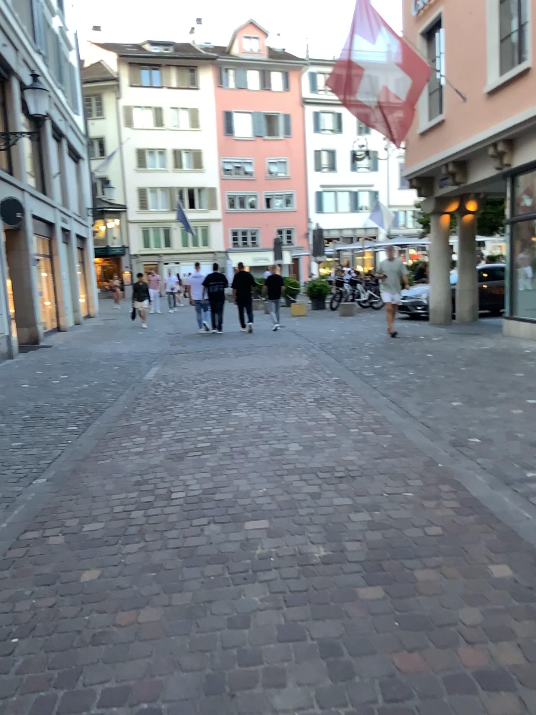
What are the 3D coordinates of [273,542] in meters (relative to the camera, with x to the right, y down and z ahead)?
(0.03, 0.93, 2.88)

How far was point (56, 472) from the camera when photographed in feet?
13.8

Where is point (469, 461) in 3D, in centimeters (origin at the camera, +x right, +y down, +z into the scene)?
(133, 73, 388)

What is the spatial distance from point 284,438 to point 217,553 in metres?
1.87

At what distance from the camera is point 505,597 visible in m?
2.29

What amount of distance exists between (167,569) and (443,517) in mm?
1427

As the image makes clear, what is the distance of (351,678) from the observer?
1.87 m

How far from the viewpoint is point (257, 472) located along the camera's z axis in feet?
12.8

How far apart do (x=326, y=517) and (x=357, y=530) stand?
0.23 m

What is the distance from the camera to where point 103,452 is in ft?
15.1

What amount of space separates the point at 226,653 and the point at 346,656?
0.41 metres

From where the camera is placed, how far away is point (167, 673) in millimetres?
1953

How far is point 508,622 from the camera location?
6.98ft

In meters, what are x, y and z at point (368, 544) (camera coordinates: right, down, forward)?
(0.48, 0.92, 2.79)

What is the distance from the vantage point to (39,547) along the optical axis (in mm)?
3018

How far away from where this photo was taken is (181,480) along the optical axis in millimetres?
3834
